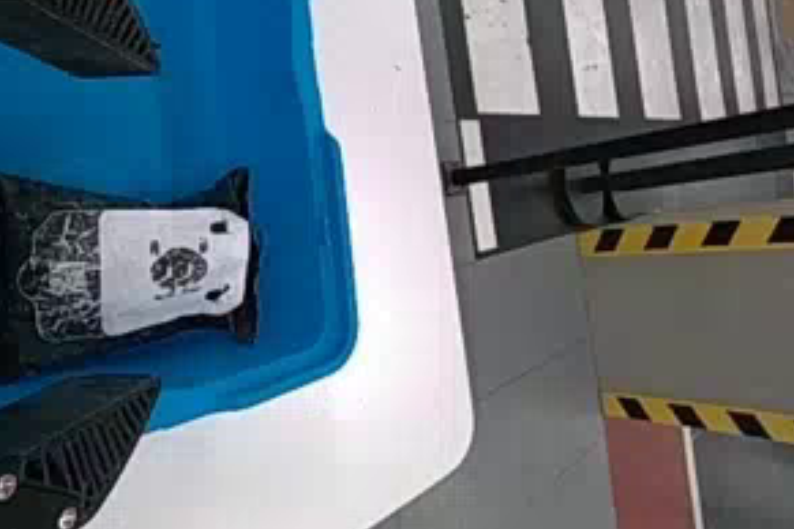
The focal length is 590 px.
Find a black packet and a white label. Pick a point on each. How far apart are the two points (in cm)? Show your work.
Black packet: at (36, 325), depth: about 24.2 cm
White label: at (175, 252), depth: about 26.1 cm
Difference across the image: about 5.9 cm
Depth difference = 26.1 - 24.2 = 1.9 cm
Distance = sqrt(difference across the image^2 + depth difference^2) = sqrt(5.9^2 + 1.9^2) = 6.2 cm
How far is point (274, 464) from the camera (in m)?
0.354
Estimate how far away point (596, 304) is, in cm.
221.5
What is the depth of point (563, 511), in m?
2.013
